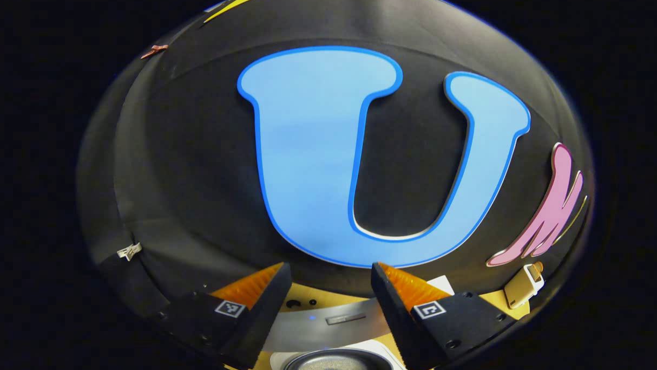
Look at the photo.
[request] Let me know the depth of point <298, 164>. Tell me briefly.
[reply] 7.3 inches, roughly.
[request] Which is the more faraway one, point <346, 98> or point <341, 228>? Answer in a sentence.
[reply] Point <341, 228> is deeper.
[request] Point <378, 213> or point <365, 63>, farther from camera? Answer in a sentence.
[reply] My answer is point <378, 213>.
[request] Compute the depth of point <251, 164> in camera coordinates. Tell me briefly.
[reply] Looks like 7.9 inches.
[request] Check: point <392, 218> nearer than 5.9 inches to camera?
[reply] no
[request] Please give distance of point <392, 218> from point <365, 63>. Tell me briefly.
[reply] approx 7.9 inches
